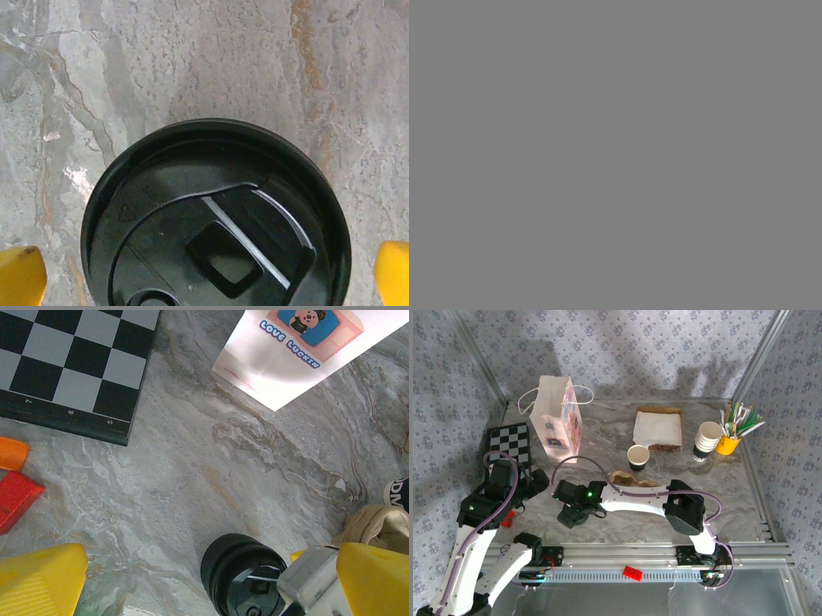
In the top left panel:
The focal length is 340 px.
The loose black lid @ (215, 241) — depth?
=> Approximately 9.8 cm
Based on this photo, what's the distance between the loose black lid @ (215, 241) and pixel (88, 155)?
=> Approximately 10.3 cm
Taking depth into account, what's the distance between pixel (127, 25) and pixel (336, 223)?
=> Approximately 13.8 cm
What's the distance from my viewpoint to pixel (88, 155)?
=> Approximately 17.5 cm
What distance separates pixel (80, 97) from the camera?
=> Approximately 17.5 cm
